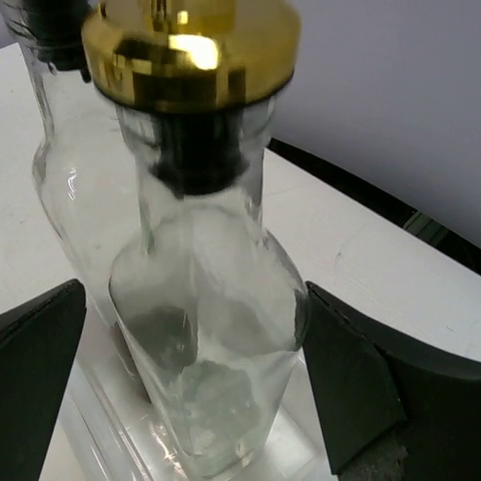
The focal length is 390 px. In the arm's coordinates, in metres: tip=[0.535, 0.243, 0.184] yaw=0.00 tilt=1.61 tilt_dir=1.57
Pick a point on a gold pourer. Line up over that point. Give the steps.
Gold pourer: at (160, 55)
Where the gripper would land: (206, 424)
Offset right in the picture ≈ 0.004 m
Offset up in the picture ≈ -0.029 m (measured in the arm's xy plane; from this camera angle, the point appears above the landing spot)
Picture right, in the arm's axes = (cos(yaw), sin(yaw)) = (cos(0.00), sin(0.00)) = (1.000, 0.000)
Picture up, in the arm's axes = (-sin(yaw), cos(yaw)) = (0.000, 1.000)
Move = offset right * picture right + offset up * picture up = 0.004 * (1.000, 0.000) + (-0.029) * (0.000, 1.000) = (0.004, -0.029) m
Goal = tip + move = (0.535, 0.243) + (0.004, -0.029) = (0.539, 0.214) m
Length of the move = sqrt(0.004^2 + (-0.029)^2) = 0.029 m
Lined up to begin with (within 0.02 m)? 0.029 >= 0.02, so no
